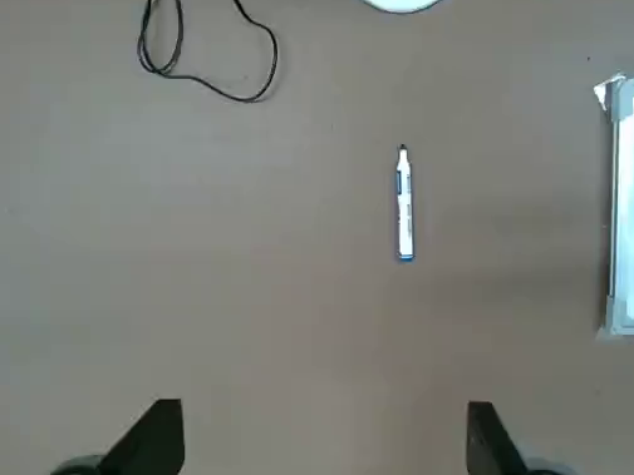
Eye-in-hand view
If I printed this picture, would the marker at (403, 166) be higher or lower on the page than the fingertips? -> Higher.
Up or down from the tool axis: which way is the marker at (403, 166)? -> Up.
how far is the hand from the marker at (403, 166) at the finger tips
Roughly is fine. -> Around 0.44 metres.
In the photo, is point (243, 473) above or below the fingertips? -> Below.
